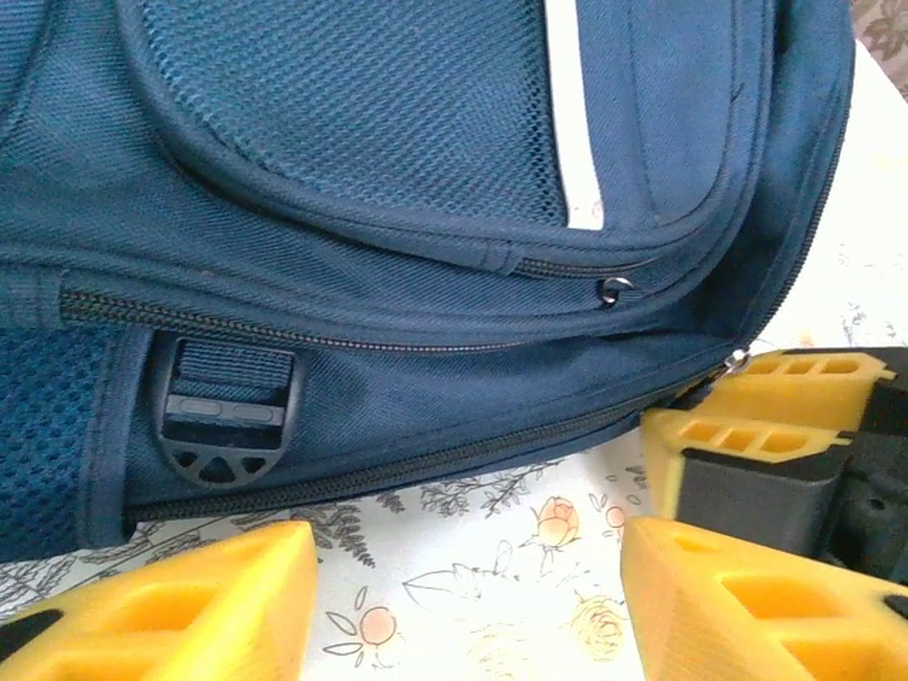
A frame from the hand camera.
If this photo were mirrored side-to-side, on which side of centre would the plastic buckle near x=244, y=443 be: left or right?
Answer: right
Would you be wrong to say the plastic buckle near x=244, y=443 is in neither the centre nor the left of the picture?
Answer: yes
